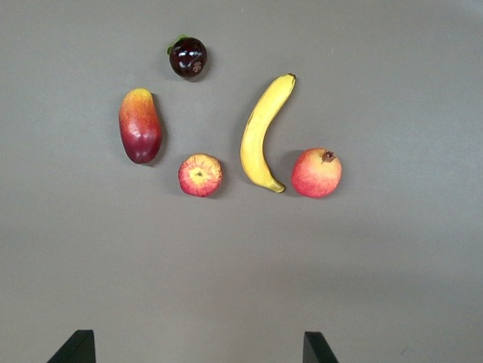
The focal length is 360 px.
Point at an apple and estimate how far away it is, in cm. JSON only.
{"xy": [316, 173], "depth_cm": 53.4}
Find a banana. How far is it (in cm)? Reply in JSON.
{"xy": [278, 92], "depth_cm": 55.8}
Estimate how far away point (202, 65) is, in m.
0.562
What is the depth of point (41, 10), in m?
0.600
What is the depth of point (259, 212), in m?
0.624
